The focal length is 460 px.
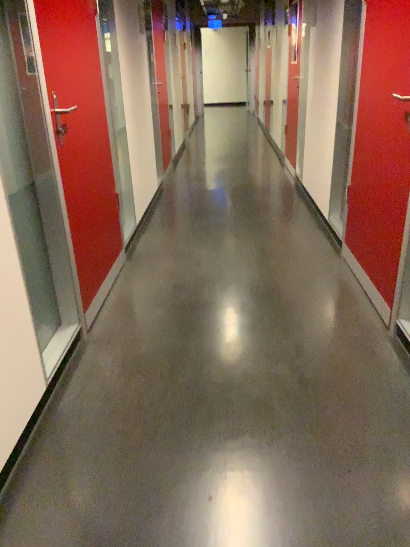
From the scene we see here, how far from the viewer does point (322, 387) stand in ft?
6.12

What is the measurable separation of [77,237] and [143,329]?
1.86ft

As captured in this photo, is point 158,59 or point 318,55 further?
point 158,59

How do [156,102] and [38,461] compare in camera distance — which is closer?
[38,461]

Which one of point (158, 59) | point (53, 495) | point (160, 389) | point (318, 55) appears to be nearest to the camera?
point (53, 495)

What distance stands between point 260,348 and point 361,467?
755 mm

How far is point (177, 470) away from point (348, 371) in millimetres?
861

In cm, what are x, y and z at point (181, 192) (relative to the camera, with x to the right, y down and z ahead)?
(-24, -79, 478)

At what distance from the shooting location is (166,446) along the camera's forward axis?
160 cm

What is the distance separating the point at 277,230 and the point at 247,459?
7.63 ft

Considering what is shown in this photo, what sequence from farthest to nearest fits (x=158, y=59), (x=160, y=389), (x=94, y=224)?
(x=158, y=59), (x=94, y=224), (x=160, y=389)

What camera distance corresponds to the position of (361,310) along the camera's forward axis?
2439mm

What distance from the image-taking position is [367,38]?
7.92 feet

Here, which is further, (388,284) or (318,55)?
(318,55)

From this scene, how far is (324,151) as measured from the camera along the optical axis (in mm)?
3662

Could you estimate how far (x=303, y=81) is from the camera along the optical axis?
410cm

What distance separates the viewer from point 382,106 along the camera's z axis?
87.4 inches

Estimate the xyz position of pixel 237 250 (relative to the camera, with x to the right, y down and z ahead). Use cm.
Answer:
(24, -13, 328)

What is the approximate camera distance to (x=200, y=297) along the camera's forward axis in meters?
2.63

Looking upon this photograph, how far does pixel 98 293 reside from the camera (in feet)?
8.48

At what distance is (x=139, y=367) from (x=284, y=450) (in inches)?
29.8

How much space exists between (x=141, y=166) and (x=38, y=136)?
2.17 metres

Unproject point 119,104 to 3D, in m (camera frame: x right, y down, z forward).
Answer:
(-0.59, -1.14, 3.19)
